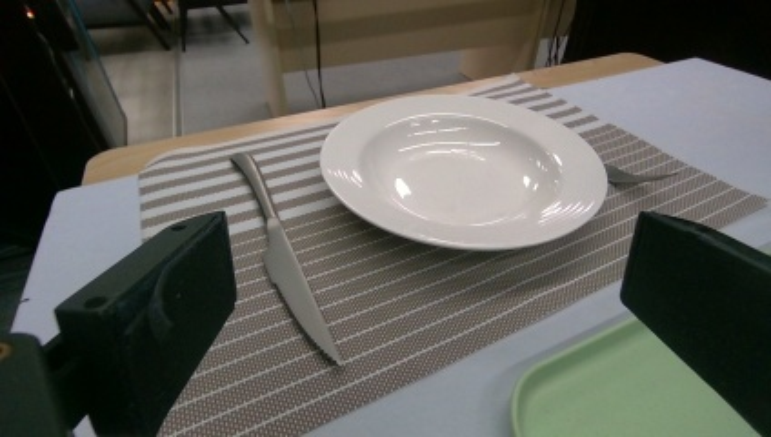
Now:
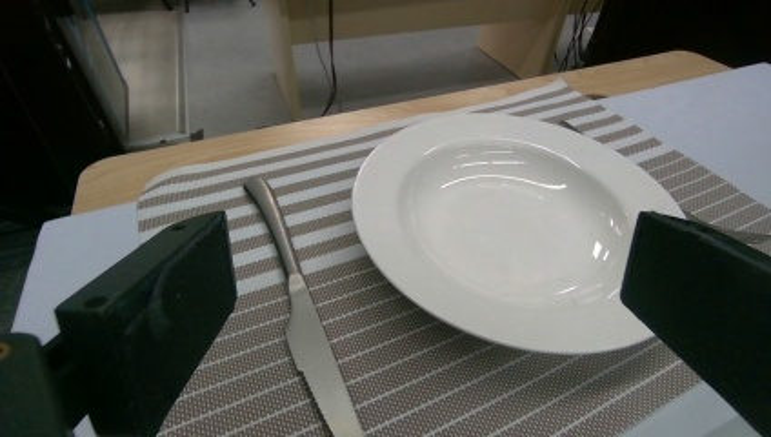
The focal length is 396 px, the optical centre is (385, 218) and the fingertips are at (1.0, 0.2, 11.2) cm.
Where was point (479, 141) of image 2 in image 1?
[430, 115]
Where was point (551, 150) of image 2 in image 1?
[492, 120]
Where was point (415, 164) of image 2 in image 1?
[375, 134]
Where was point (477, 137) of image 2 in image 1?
[428, 113]
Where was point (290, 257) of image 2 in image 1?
[269, 207]
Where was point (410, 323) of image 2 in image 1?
[371, 250]
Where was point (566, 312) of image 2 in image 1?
[498, 227]
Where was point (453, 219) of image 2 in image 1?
[409, 175]
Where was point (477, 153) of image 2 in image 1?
[427, 124]
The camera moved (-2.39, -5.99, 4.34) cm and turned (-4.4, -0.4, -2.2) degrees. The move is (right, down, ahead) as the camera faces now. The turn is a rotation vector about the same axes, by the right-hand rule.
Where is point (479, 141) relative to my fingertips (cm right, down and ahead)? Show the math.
Match in image 1: (430, 115)
Lens distortion: small
Corrected for the turn = (430, 115) rotated by (4.4, 0.4, 2.2) degrees = (438, 84)
Parallax in y = 84 - 141 = -57 px
Pixels from centre = 84 - 218 = -134 px
Depth = (focal length · move down - pixels from centre · move ahead) / parallax = (396 · (-5.99) - (-134) · 4.34) / (-57) = (-2372.04 - (-581.56)) / (-57) = -1790.48 / (-57) = 31.4 cm
Right of the camera = (x - centre x) · depth / focal length = (479 - 385) · 31.4 / 396 = 7.5 cm
Down from the camera = (y - centre y) · depth / focal length = (141 - 218) · 31.4 / 396 = -6.1 cm
Offset = (right, down, depth) - fingertips = (7.5, -6.1, 31.4) - (1.0, 0.2, 11.2) = (6.5, -6.3, 20.2) cm
Between the fingers? no
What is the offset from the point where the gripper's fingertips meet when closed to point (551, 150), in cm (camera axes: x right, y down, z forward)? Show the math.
Match in image 1: (492, 120)
Lens distortion: small
Corrected for the turn = (492, 120) rotated by (4.4, 0.4, 2.2) degrees = (502, 91)
Parallax in y = 91 - 150 = -59 px
Pixels from centre = 91 - 218 = -127 px
Depth = (focal length · move down - pixels from centre · move ahead) / parallax = (396 · (-5.99) - (-127) · 4.34) / (-59) = (-2372.04 - (-551.18)) / (-59) = -1820.86 / (-59) = 30.9 cm
Right of the camera = (x - centre x) · depth / focal length = (551 - 385) · 30.9 / 396 = 13.0 cm
Down from the camera = (y - centre y) · depth / focal length = (150 - 218) · 30.9 / 396 = -5.3 cm
Offset = (right, down, depth) - fingertips = (13.0, -5.3, 30.9) - (1.0, 0.2, 11.2) = (12.0, -5.5, 19.7) cm
Between the fingers? no
